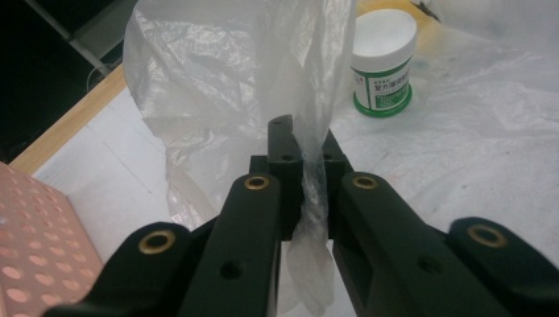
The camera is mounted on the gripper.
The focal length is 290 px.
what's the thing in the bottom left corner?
It's a pink plastic basket with holes in it.

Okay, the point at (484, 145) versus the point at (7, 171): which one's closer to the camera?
The point at (484, 145) is closer to the camera.

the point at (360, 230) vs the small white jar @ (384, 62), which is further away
The farther one is the small white jar @ (384, 62).

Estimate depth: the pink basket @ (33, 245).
Approximately 16.3cm.

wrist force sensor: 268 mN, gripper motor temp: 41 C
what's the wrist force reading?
268 mN

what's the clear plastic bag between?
The bag is pinched between the two black gripper fingers.

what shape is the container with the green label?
It's a short cylinder.

